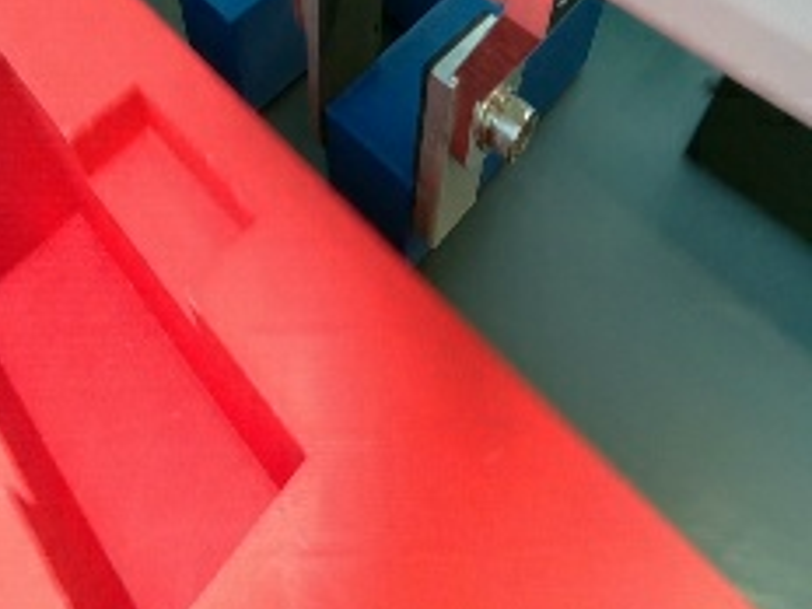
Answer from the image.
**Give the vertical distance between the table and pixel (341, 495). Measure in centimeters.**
around 5.3 cm

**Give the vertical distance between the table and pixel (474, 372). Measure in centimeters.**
around 5.4 cm

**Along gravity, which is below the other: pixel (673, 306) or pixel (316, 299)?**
pixel (673, 306)

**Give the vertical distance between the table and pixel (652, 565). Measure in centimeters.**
around 5.3 cm

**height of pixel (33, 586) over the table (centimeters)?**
around 5.3 cm

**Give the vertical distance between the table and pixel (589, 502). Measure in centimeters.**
around 5.4 cm

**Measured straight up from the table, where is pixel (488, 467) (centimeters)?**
around 5.3 cm

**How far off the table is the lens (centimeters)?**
around 13.3 cm

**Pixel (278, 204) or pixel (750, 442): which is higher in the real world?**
pixel (278, 204)

